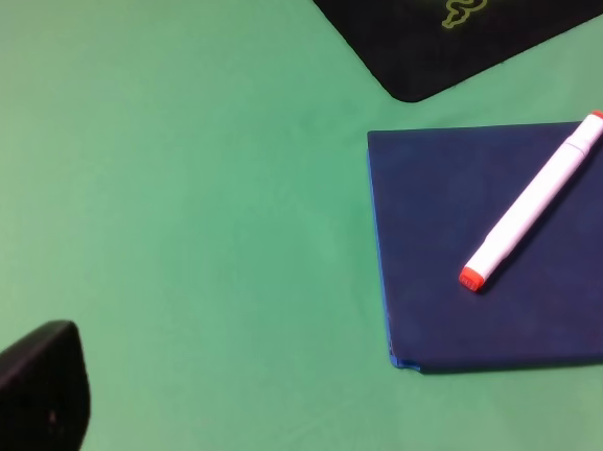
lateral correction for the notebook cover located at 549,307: right
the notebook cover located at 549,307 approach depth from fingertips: 207 mm
